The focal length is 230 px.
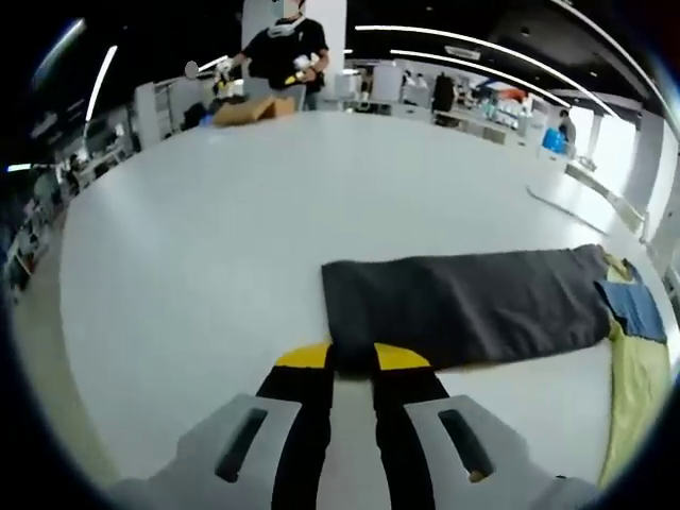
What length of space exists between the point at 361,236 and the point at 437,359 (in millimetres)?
134

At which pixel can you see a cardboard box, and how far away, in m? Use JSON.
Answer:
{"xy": [250, 109], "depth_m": 0.748}

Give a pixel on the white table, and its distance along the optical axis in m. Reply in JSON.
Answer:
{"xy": [191, 266], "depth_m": 0.180}

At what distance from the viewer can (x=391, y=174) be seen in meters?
0.346

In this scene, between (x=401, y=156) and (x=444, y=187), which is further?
(x=401, y=156)

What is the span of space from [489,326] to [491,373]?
3.8 cm

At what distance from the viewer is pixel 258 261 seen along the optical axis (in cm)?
18.8

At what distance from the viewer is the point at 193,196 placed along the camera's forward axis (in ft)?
0.972

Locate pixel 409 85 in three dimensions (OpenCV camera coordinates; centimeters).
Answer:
(58.0, -160.2, 170.4)

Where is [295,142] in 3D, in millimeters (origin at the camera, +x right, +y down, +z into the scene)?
(-134, -268, 505)

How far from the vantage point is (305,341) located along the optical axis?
0.442 ft

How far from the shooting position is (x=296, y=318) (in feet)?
0.486

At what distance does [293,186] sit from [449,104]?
2.146m

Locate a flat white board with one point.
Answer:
[574, 197]

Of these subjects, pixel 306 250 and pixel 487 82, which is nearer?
pixel 306 250

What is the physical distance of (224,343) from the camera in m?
0.127

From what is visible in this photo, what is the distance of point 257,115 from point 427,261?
927 mm

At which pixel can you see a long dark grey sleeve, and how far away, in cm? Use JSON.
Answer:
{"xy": [468, 308], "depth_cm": 14.5}

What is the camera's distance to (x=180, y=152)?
1.962 feet

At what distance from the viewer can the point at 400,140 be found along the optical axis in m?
0.547

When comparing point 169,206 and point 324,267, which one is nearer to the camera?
point 324,267
